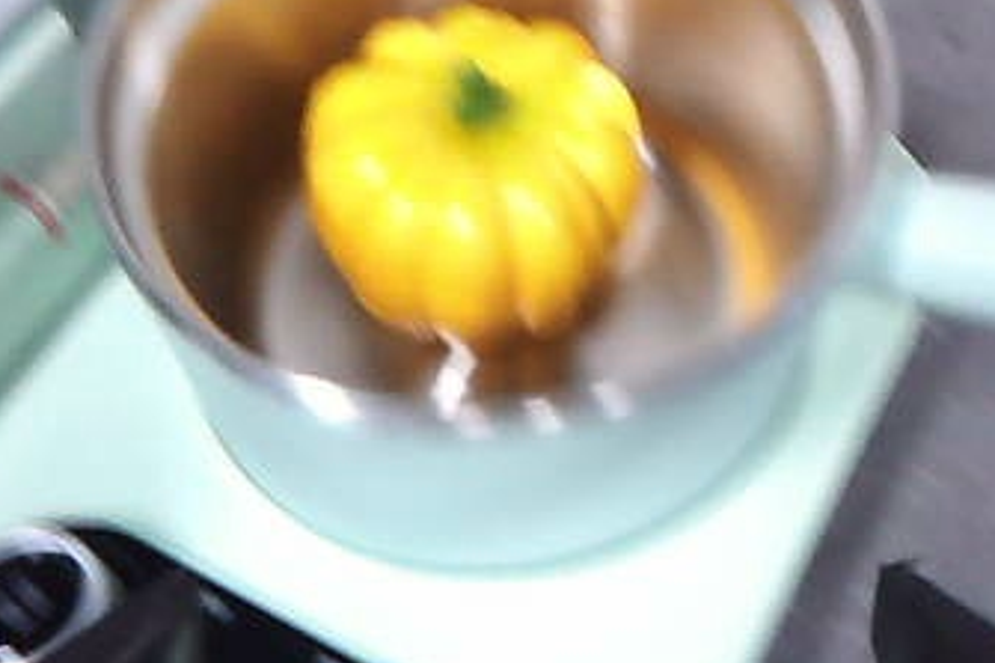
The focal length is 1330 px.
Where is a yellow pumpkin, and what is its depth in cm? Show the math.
Pixel: (470, 173)
Edges: (301, 147), (634, 208)
Size in the image = √((634 - 301)² + (208 - 147)²) = 339 px
Actual size ≈ 7.7 cm
Depth = focal length × actual size / size in the image = 1330 × 7.7 / 339 = 30.2 cm
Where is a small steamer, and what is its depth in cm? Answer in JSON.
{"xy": [476, 444], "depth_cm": 23.0}
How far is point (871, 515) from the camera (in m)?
0.36
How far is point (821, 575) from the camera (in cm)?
35.6
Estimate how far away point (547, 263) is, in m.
0.29
